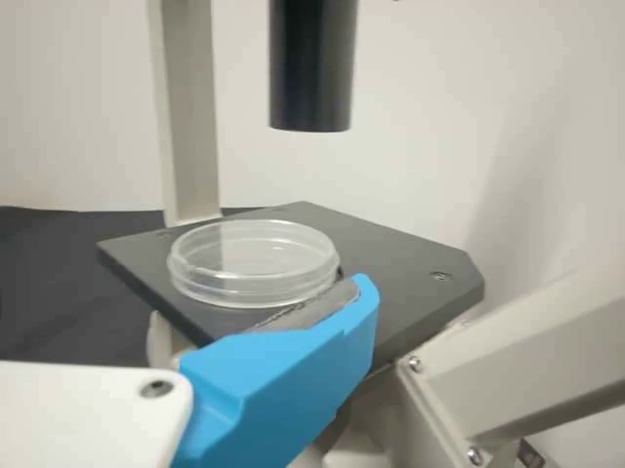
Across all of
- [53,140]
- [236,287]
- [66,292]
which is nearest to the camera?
[236,287]

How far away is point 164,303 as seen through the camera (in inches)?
7.98

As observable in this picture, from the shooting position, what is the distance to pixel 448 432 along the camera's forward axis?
170 millimetres

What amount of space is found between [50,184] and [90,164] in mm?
72

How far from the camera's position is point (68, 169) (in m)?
0.699

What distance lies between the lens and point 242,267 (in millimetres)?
220

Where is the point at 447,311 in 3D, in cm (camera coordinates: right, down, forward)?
(6.7, 3.7, 20.5)

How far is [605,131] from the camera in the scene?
0.378m

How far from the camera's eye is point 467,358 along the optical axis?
0.171 m

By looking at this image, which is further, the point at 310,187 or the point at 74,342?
the point at 310,187

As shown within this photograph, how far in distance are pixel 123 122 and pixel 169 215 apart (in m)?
0.445

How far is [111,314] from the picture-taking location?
433 millimetres

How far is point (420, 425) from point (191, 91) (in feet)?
0.869

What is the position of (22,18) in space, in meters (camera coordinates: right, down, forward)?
(-0.407, -0.310, 0.610)

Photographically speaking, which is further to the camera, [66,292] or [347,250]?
[66,292]

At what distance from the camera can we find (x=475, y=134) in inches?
18.17

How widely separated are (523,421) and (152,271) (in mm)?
184

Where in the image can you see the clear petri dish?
(253, 259)
